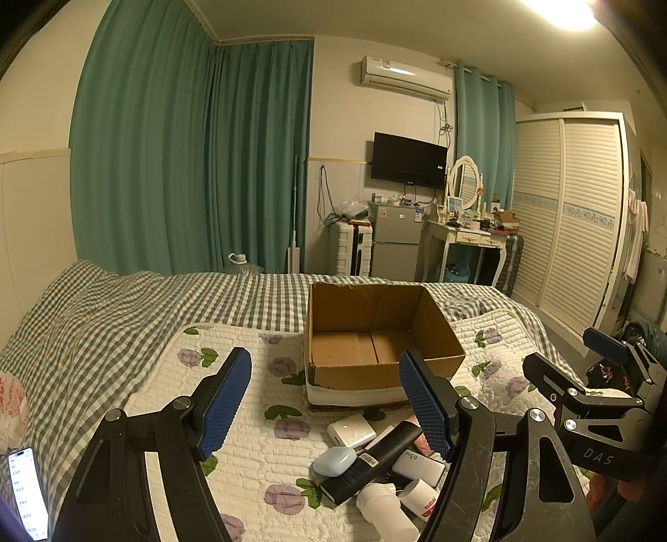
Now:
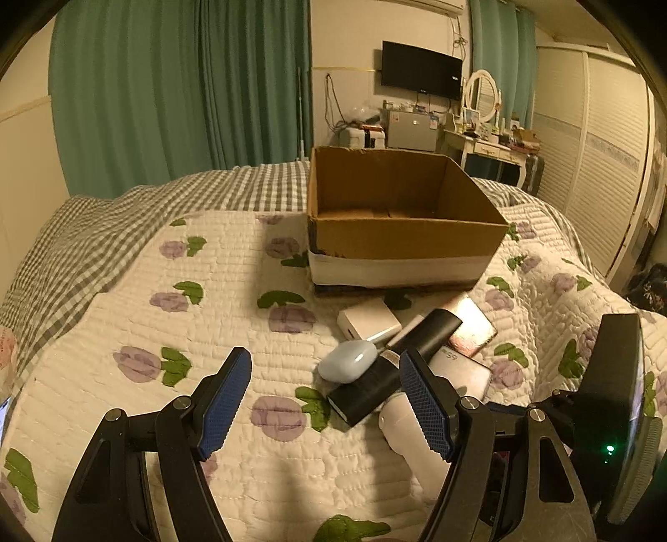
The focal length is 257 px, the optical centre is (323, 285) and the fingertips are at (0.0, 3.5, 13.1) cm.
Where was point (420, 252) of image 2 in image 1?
[392, 384]
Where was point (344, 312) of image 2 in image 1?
[332, 424]
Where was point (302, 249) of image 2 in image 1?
[298, 369]
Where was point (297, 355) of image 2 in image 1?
[296, 456]
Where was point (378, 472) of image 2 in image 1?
[356, 535]
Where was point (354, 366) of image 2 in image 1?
[339, 465]
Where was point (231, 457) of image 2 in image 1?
[253, 524]
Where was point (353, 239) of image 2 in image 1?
[341, 377]
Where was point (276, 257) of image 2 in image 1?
[277, 376]
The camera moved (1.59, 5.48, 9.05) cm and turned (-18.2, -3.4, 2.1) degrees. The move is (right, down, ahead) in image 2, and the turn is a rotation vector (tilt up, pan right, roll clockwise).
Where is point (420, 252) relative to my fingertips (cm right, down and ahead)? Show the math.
In image 1: (392, 384)
Lens distortion: too large to triangulate
Depth by eye: about 23.9 cm
Right of the camera: about 9.5 cm
Down from the camera: about -3.2 cm
Offset = (right, down, depth) - fingertips = (9.5, -3.2, 23.9) - (0.0, 3.5, 13.1) = (9.5, -6.7, 10.8) cm
Between the fingers? no
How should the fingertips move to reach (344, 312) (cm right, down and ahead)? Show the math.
In image 1: (332, 424)
Lens distortion: too large to triangulate
Depth by eye: about 26.6 cm
Right of the camera = (x - centre x) * depth / focal length = (344 - 323) * 26.6 / 257 = 2.2 cm
Down from the camera = (y - centre y) * depth / focal length = (312 - 285) * 26.6 / 257 = 2.8 cm
Offset = (right, down, depth) - fingertips = (2.2, 2.8, 26.6) - (0.0, 3.5, 13.1) = (2.2, -0.7, 13.5) cm
Between the fingers? no
